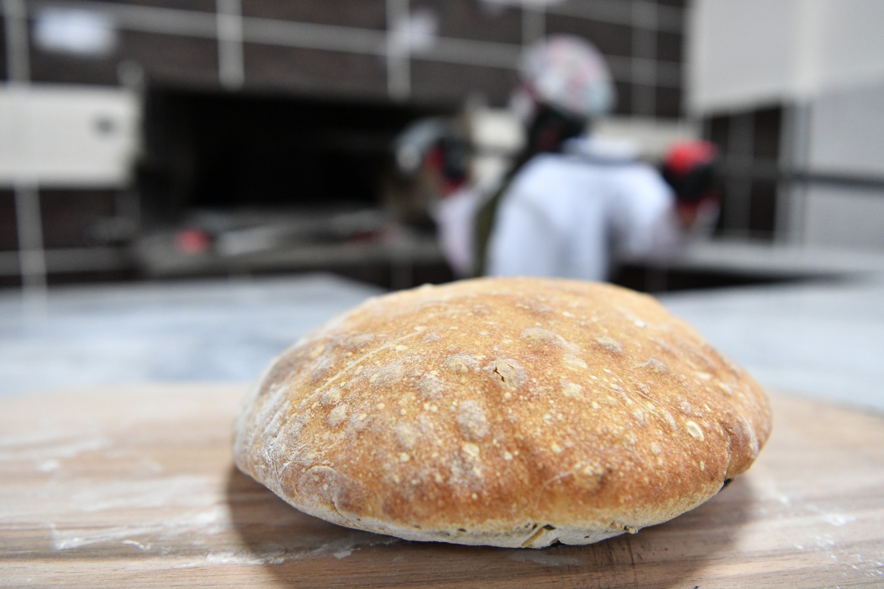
point <29, 44> to the blurred person @ <574, 180> dist (meters) = 1.93
point <81, 176> compared to the blurred person @ <574, 180>, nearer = blurred person @ <574, 180>
point <541, 433> depth (meters) = 0.91
point <81, 176> ↔ point <541, 433> distance (meters) = 2.37
point <554, 195> z-depth (meters) = 2.10
sensor-to-point <29, 44> distance (meters) = 2.59
